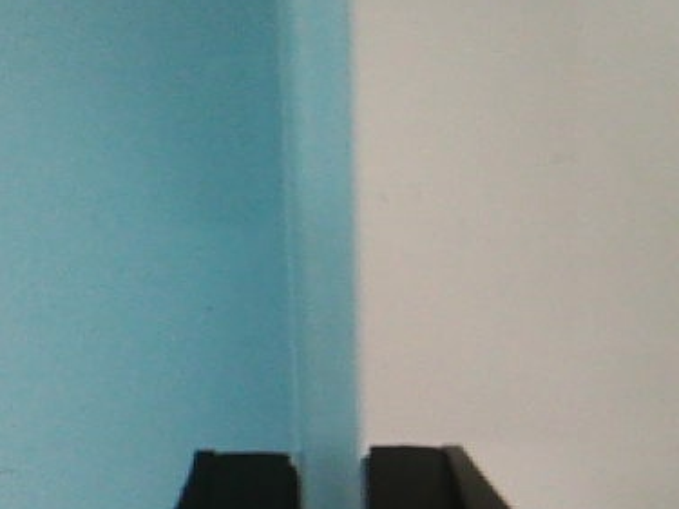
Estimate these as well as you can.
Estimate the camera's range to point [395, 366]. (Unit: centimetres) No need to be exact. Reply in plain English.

The camera is separated from point [395, 366] by 31 cm.

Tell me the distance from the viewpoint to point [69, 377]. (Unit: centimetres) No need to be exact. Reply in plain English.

The range from the camera to point [69, 377] is 21 cm.

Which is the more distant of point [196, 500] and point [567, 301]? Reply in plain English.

Of the pair point [196, 500] and point [567, 301], the one farther out is point [567, 301].

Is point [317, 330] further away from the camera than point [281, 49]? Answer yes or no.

No.

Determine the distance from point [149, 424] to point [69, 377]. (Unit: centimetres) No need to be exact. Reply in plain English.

distance from point [149, 424] to point [69, 377] is roughly 2 cm

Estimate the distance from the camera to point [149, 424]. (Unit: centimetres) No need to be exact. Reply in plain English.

From the look of it, point [149, 424] is 21 cm from the camera.

